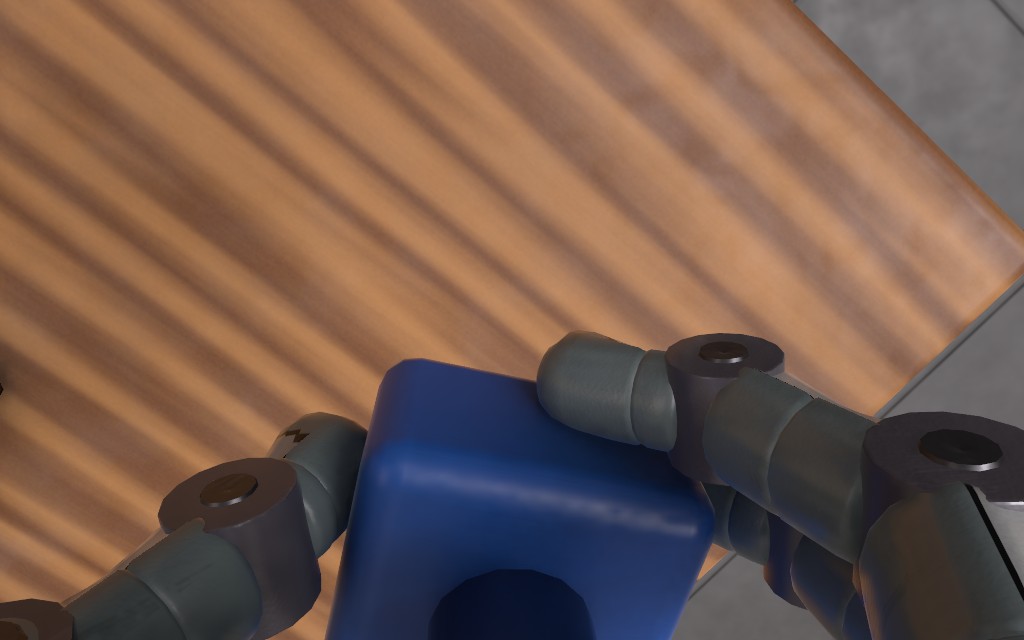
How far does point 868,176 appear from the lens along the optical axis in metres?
0.367

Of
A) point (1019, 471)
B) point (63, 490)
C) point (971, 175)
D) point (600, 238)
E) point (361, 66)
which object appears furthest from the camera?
point (971, 175)

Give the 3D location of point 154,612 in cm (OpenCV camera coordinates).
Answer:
(-4.0, 3.3, 8.3)

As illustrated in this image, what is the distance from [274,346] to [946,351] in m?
1.204

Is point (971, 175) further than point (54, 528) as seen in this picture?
Yes

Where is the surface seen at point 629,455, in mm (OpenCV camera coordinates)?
(17, 20, 110)

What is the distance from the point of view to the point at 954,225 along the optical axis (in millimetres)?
375

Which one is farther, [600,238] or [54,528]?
[54,528]

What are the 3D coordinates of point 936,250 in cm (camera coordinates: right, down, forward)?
(21.7, -3.5, 37.9)

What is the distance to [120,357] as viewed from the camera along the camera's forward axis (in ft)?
1.282

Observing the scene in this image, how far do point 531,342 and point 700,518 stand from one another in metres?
0.289

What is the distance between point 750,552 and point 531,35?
28.5cm

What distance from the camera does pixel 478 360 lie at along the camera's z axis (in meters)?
0.395

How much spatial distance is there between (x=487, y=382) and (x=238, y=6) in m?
0.291

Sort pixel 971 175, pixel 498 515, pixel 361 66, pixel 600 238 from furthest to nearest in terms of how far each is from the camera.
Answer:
1. pixel 971 175
2. pixel 600 238
3. pixel 361 66
4. pixel 498 515

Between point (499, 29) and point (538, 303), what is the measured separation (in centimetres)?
13.4

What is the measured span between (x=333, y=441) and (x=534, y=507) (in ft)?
0.116

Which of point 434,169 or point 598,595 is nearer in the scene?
point 598,595

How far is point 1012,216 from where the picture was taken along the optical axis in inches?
46.04

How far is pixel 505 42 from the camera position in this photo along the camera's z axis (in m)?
0.344

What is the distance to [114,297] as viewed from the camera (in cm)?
38.0

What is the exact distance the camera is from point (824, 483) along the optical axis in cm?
7.9

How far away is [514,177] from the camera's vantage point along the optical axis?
36.4cm
